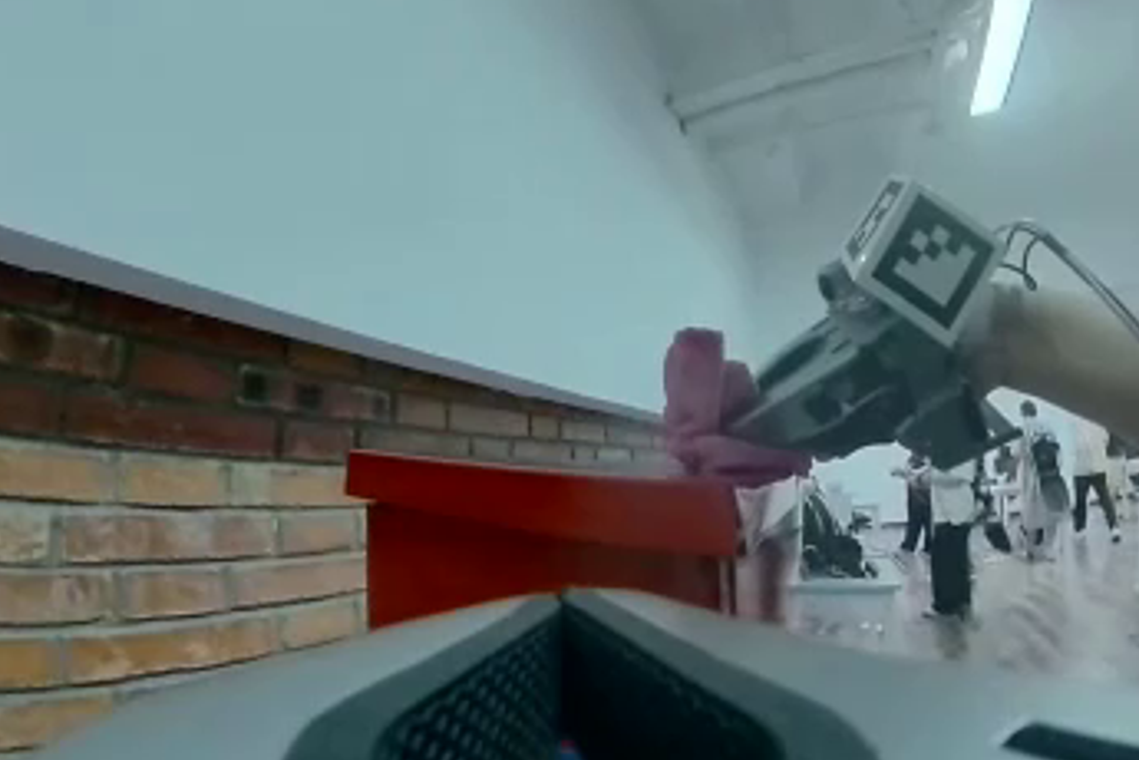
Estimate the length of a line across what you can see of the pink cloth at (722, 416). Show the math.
Actual size ≈ 6.2 cm
Opposite edges: (672, 450), (754, 395)
Size in the image = sqrt((754 - 672)^2 + (450 - 395)^2) = 99 px
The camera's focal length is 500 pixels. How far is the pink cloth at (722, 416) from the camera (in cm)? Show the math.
Depth = focal length * actual size / size in the image = 500 * 6.2 / 99 = 31.3 cm
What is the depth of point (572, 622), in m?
0.098
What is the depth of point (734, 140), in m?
2.555
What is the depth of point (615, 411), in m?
1.162
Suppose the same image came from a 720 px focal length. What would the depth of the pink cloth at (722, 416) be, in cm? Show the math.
Depth = focal length * actual size / size in the image = 720 * 6.2 / 99 = 45.1 cm
